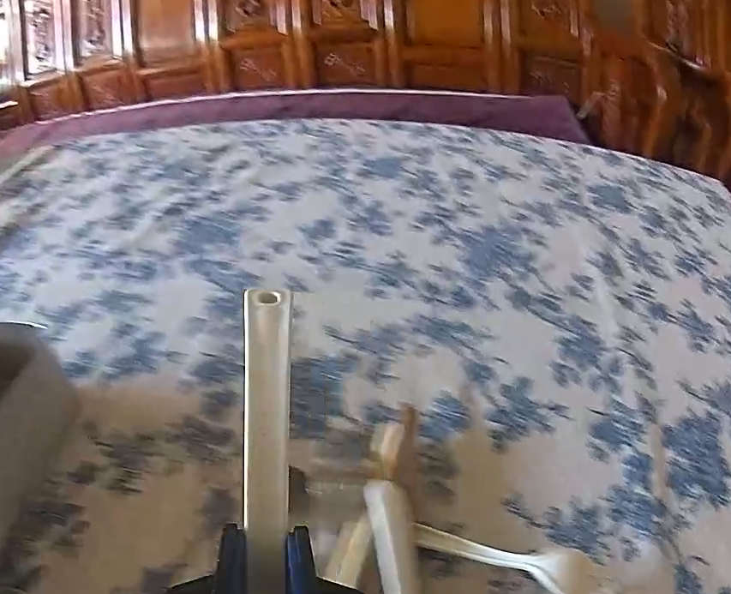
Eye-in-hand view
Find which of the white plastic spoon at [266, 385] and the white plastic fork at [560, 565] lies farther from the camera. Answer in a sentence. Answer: That's the white plastic fork.
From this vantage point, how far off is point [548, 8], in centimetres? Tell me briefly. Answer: 105.4 centimetres.
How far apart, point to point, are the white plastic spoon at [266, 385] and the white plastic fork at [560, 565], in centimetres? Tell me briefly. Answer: Just about 14.7 centimetres.
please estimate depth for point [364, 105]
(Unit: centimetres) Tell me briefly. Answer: About 108.6 centimetres.
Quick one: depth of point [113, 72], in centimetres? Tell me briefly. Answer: Estimated at 131.5 centimetres.
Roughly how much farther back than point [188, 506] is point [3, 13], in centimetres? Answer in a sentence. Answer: My estimate is 104.8 centimetres.
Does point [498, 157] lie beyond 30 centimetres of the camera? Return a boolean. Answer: true
